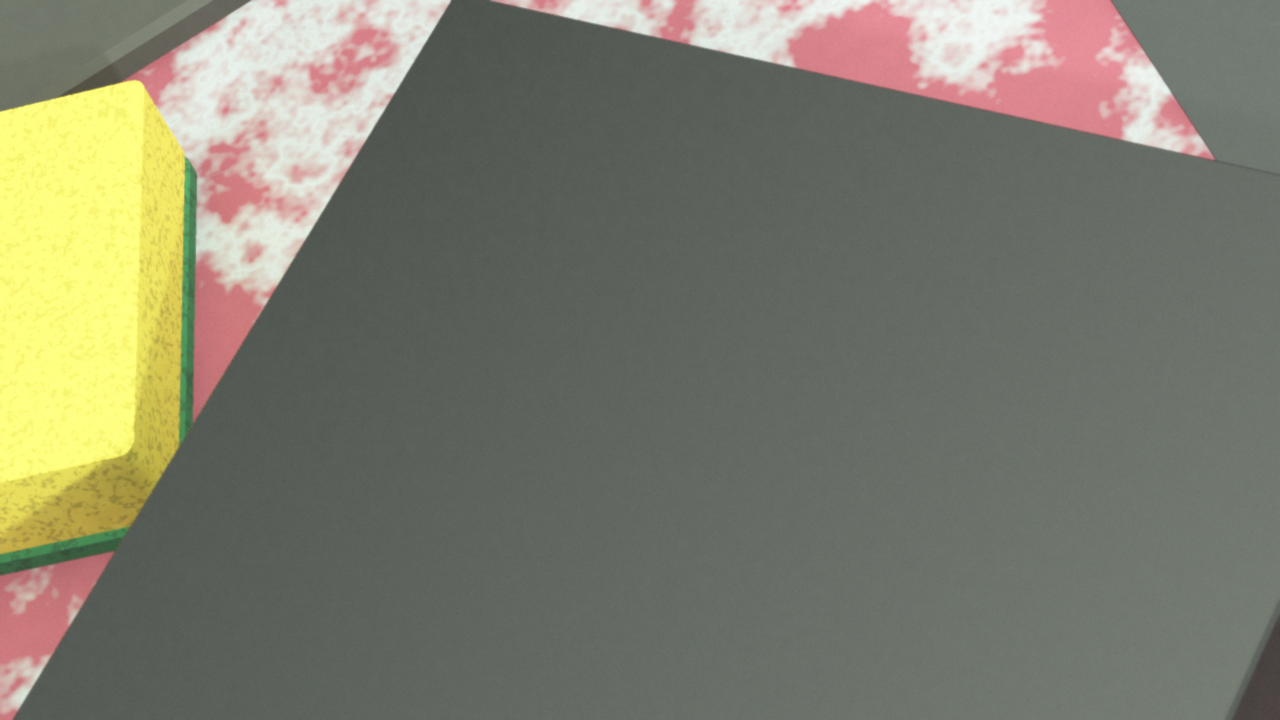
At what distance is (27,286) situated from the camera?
74.2cm

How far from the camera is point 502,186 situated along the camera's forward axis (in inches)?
27.69

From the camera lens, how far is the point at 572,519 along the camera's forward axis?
65.6 cm

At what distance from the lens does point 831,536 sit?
25.14 inches

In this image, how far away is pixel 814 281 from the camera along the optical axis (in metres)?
0.67

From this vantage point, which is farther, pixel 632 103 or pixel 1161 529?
pixel 632 103

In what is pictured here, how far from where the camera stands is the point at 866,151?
26.92 inches

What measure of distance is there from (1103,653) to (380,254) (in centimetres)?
16.7

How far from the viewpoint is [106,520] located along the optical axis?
73.0 centimetres

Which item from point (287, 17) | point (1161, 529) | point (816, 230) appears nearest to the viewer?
point (1161, 529)

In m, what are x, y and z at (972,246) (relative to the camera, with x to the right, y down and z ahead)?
(0.058, -0.020, 0.665)

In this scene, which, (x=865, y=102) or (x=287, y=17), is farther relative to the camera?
(x=287, y=17)

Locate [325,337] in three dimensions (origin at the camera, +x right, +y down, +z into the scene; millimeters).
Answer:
(-57, -4, 695)

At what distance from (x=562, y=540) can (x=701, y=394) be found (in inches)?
1.42

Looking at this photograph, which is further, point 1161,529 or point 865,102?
point 865,102

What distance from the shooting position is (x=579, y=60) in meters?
0.72

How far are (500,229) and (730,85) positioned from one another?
5.0 centimetres

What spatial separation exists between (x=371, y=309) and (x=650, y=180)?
2.21 inches

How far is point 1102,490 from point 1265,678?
0.04 metres

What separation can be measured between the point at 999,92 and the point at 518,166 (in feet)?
0.33

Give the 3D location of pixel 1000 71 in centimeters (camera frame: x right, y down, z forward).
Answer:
(7.1, -5.7, 74.6)

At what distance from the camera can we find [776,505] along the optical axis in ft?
2.12

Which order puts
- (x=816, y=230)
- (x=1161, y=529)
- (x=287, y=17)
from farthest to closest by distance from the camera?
(x=287, y=17), (x=816, y=230), (x=1161, y=529)
